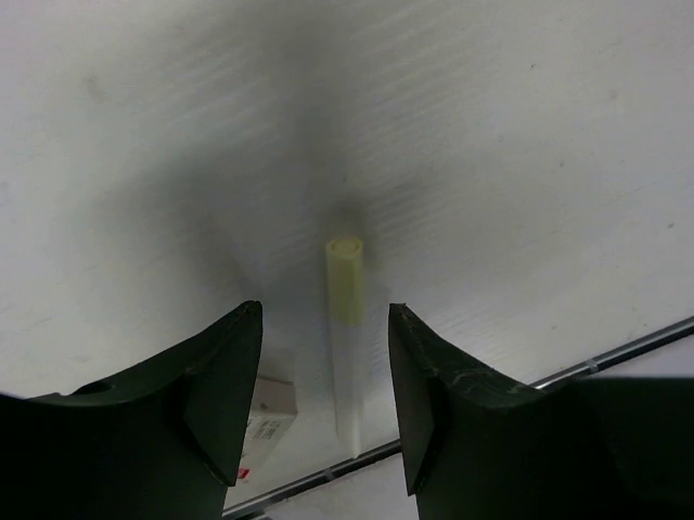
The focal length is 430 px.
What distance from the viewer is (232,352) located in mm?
111

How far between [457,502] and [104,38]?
12.1 centimetres

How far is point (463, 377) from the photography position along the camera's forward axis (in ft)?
0.267

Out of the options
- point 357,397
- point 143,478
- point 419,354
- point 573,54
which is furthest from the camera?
point 357,397

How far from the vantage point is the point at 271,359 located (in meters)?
0.171

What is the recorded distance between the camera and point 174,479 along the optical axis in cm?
7.4

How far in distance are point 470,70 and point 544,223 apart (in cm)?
6.6

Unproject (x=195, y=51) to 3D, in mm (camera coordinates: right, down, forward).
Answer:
(-35, -52, 102)

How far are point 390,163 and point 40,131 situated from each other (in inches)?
3.70

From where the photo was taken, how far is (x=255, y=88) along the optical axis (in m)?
0.110

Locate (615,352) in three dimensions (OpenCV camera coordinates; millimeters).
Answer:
(137, 44, 209)

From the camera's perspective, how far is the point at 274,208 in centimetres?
13.1

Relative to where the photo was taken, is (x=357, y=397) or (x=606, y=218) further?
(x=357, y=397)

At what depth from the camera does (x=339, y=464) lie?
0.754 feet

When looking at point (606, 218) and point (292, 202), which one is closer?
point (292, 202)

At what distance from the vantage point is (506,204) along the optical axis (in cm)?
14.5

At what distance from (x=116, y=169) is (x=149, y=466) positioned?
0.271 ft

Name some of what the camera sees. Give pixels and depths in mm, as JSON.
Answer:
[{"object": "small white block", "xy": [269, 412], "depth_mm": 170}, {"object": "pale stick", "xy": [346, 325], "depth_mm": 165}, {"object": "tabletop", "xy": [521, 163], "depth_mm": 136}, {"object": "white stick", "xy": [347, 347], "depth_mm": 174}]
